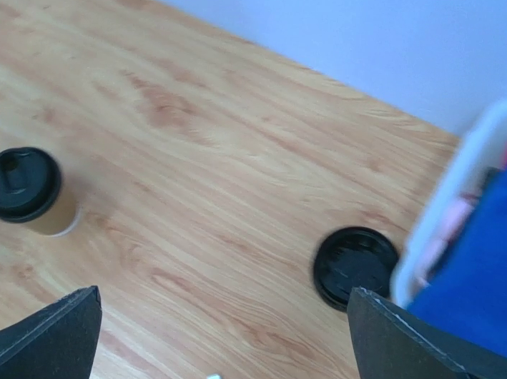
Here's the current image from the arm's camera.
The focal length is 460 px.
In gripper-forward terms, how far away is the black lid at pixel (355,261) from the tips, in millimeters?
approximately 218 mm
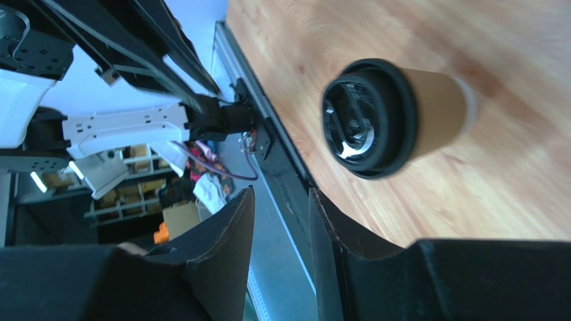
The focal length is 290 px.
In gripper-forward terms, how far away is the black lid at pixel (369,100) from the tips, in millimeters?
approximately 68 mm
